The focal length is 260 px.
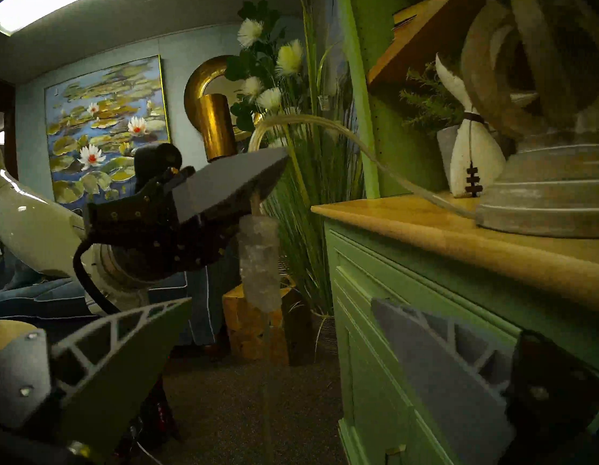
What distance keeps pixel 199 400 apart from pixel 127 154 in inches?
78.92

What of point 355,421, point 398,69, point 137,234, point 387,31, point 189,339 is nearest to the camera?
point 137,234

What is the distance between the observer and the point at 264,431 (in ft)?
2.786

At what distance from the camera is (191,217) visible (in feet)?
0.540

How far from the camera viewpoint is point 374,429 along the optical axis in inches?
19.32

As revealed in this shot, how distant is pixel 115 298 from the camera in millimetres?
257

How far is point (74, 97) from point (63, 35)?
57.2 cm

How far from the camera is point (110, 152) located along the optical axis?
2.012 meters

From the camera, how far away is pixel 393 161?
678 millimetres

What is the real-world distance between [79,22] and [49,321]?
2.166 metres

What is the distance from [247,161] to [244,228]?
1.63 inches

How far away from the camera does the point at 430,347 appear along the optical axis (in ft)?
0.247

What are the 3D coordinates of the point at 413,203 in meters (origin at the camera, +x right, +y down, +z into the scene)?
(0.177, -0.044, 0.403)

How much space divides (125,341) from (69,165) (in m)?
2.840

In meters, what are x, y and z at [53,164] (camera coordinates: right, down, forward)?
(-2.239, -0.622, 1.953)

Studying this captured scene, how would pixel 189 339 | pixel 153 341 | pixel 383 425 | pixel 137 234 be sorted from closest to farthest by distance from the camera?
1. pixel 153 341
2. pixel 137 234
3. pixel 383 425
4. pixel 189 339

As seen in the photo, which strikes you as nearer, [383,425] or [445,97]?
[383,425]

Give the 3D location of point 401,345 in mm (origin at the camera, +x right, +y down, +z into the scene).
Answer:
(36, 40, 90)

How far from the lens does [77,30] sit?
59.28 inches

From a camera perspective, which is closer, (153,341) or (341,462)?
(153,341)

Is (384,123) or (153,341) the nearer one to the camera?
(153,341)

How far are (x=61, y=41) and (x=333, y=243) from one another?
275.2 centimetres

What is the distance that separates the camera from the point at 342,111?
1.490 metres
